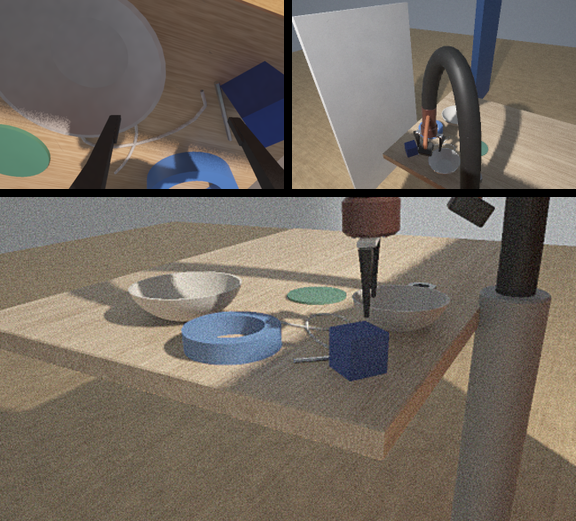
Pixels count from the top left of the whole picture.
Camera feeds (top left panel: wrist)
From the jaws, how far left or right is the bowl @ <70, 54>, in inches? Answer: 3.2 to the left
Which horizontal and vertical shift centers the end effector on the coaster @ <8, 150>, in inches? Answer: 7.1 to the left; 3.4 down
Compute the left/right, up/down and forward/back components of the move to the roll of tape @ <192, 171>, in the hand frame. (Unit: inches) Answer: 1.1 to the right; 3.8 down; 0.6 forward
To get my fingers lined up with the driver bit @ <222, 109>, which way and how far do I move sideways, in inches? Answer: 2.1 to the right
